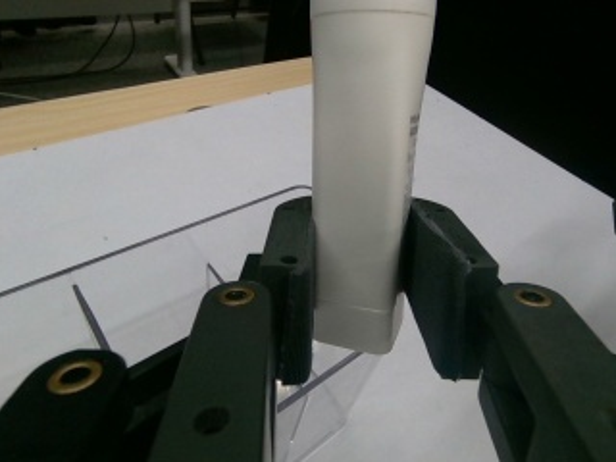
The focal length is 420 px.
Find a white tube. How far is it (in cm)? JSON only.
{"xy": [372, 33], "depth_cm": 8.2}
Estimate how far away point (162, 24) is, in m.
1.891
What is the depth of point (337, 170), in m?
0.092
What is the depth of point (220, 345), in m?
0.061
